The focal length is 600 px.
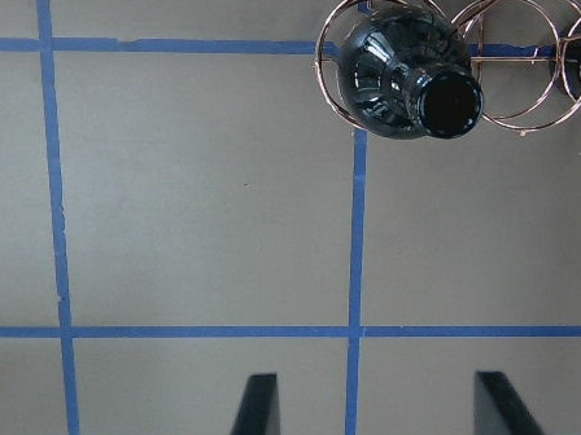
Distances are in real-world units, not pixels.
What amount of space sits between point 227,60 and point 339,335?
246mm

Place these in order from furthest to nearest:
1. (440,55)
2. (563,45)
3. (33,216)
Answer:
(33,216) > (563,45) > (440,55)

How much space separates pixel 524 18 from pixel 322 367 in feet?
1.080

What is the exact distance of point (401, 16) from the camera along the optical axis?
11.52 inches

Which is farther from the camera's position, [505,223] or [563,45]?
[505,223]

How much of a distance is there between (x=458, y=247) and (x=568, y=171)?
0.109 metres

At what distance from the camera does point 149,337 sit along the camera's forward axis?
0.522 metres

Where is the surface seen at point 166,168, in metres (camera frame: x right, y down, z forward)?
(-0.098, -0.039, 0.484)

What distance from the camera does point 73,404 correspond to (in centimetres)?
54.0

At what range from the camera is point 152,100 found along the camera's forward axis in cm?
47.0

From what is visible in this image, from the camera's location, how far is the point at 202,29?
455 mm

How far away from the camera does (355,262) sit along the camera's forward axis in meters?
0.500

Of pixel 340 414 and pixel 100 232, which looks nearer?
pixel 100 232

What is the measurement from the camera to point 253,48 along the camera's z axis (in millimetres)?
458

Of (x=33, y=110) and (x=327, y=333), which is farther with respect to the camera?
(x=327, y=333)

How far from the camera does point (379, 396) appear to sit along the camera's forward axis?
53.3 cm

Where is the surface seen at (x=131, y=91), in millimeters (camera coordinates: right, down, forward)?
(-122, -98, 469)

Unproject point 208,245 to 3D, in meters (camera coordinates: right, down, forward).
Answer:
(-0.067, 0.023, 0.500)

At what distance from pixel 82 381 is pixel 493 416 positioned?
46.7 centimetres

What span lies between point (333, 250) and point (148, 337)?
6.82 inches

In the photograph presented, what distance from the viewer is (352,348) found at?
1.712ft

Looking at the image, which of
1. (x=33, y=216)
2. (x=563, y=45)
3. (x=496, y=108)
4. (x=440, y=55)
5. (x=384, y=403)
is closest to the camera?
(x=440, y=55)

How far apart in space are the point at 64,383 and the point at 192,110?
0.857ft
